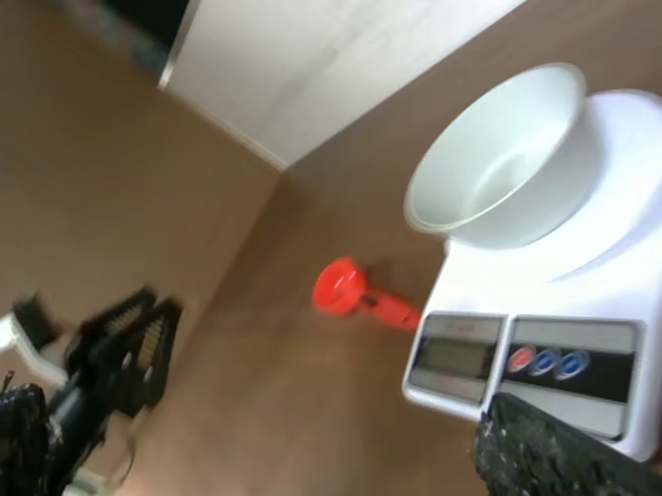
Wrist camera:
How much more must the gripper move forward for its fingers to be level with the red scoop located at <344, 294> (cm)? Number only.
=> 32.7
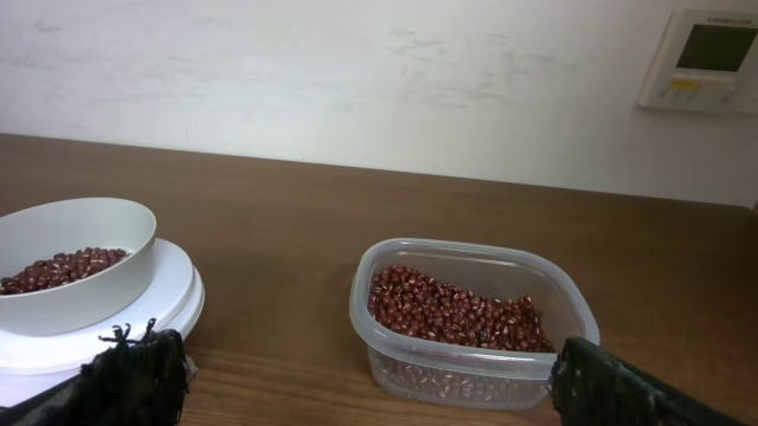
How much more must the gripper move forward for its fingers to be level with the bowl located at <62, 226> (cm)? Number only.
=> 20.1
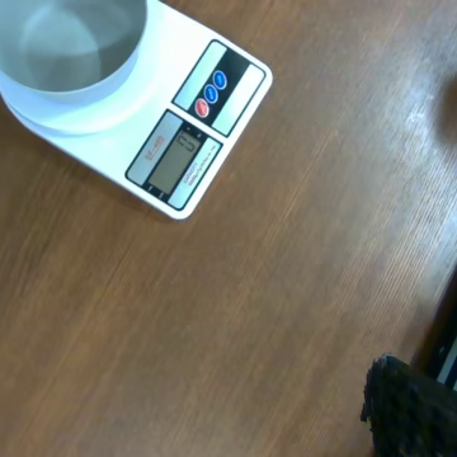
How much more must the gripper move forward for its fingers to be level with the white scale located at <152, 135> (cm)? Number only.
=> 26.8
